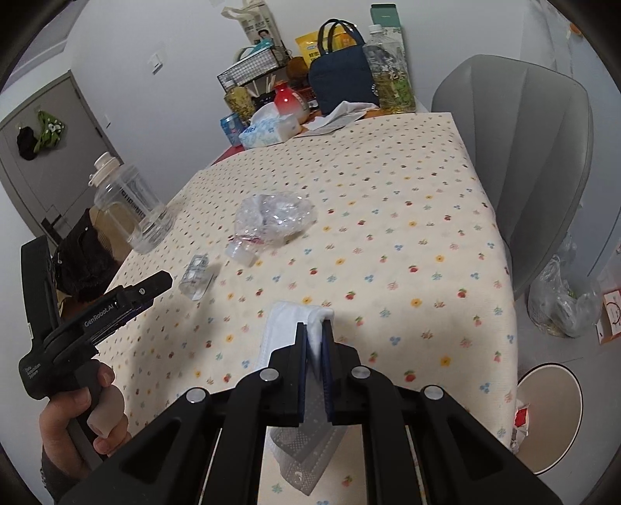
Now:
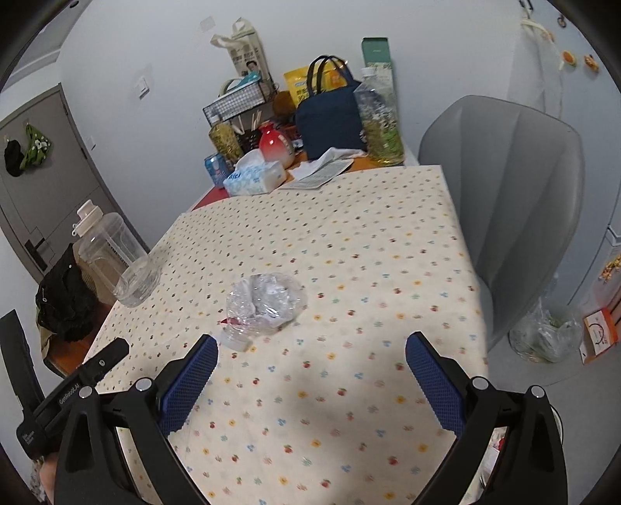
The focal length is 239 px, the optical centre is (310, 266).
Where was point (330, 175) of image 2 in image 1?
[343, 123]
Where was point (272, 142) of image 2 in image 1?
[286, 100]
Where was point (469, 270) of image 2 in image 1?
[482, 191]
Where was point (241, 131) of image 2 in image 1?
[256, 94]
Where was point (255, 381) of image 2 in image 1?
[258, 292]
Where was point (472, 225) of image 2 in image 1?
[488, 179]
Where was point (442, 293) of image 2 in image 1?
[455, 206]
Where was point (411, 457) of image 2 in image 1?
[432, 371]
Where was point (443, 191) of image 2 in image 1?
[454, 133]
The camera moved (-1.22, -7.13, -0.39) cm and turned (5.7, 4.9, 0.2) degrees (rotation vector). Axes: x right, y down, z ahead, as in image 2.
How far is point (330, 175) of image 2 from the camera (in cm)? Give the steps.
In image 1: (343, 123)
Lens distortion: too large to triangulate
Depth ≈ 51.9 cm
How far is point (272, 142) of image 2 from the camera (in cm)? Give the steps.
In image 1: (286, 100)
Lens distortion: too large to triangulate
Depth ≈ 58.4 cm
